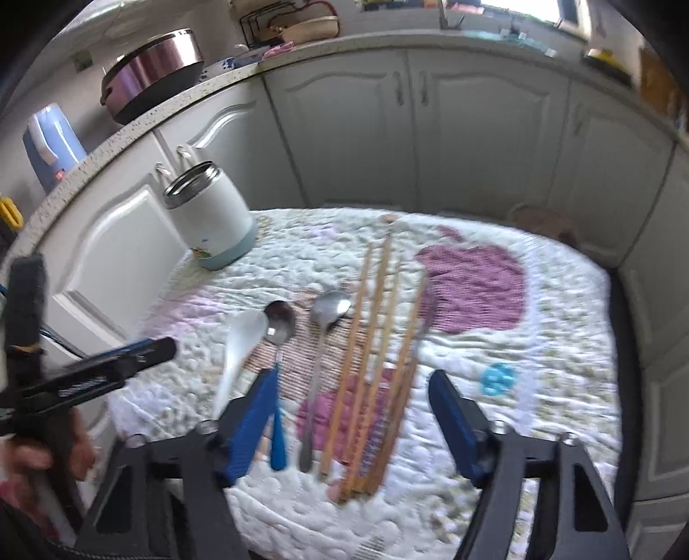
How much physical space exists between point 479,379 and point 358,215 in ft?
0.789

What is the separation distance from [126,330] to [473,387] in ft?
2.030

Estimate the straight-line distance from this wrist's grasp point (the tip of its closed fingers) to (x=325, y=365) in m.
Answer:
0.104

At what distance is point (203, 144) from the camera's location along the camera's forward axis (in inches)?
19.93

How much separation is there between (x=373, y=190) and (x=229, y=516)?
0.984 m

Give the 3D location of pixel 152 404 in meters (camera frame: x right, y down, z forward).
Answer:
(-0.227, 0.116, 0.234)

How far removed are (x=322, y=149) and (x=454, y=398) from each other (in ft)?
3.036

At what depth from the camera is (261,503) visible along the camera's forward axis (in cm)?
16.5

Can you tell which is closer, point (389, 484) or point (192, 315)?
point (389, 484)

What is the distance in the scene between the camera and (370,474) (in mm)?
170

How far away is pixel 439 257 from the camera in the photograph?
0.896 ft

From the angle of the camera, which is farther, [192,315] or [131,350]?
[192,315]

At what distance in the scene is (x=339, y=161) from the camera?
835mm

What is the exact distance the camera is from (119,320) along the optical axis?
404mm

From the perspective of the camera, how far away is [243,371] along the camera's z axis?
9.45 inches

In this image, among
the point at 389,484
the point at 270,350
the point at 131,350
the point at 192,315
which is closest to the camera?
the point at 131,350

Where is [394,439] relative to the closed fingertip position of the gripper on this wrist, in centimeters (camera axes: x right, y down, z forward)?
(3.5, 6.5, 5.3)

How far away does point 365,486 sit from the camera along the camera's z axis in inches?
6.45

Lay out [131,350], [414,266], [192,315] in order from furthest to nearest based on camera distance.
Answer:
[192,315], [414,266], [131,350]

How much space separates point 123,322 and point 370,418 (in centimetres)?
53.8

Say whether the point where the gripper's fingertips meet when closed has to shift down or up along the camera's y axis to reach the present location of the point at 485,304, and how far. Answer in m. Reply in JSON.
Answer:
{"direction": "up", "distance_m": 0.038}

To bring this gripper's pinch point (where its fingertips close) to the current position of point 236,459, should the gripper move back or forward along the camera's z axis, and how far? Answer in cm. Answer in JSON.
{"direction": "back", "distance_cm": 6.3}

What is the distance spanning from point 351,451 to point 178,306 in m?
0.290

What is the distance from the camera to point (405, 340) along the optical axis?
228 mm

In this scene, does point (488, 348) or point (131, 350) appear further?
point (488, 348)

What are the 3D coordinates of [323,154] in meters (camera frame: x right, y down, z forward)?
(-0.083, -0.532, 0.823)

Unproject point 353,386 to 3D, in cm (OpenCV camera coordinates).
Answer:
(0.6, 6.7, 21.3)
